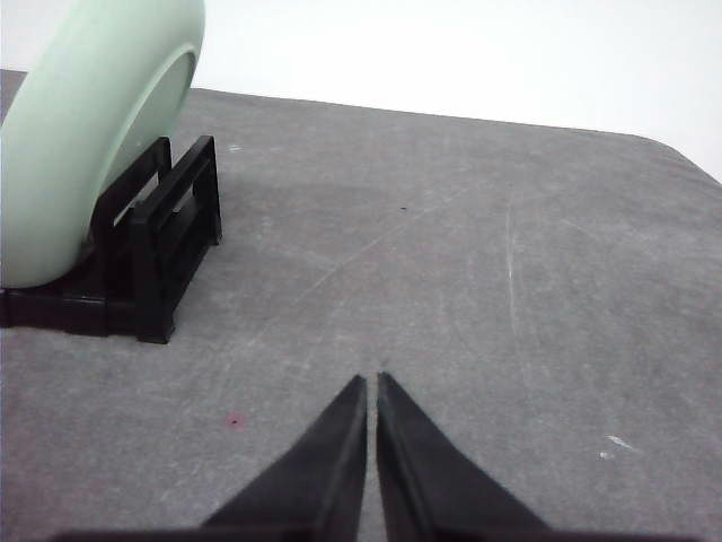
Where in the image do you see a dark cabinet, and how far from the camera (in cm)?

I don't see any dark cabinet in this image.

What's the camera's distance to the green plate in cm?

21.2 cm.

